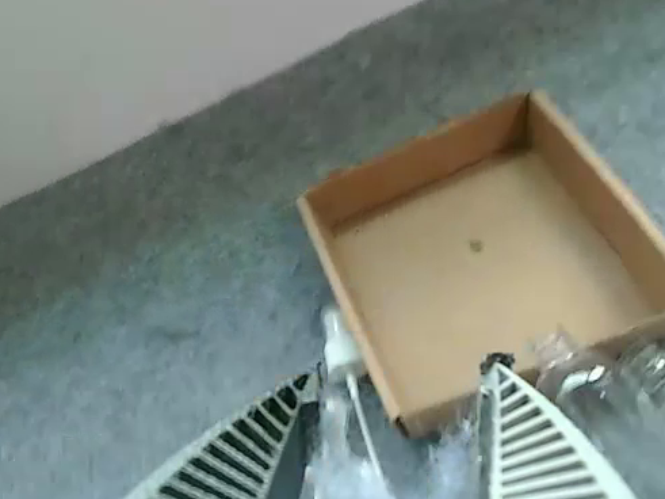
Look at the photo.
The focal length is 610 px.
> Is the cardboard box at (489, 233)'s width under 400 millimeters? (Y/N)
Y
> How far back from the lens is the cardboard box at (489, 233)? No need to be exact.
About 14 inches from the camera.
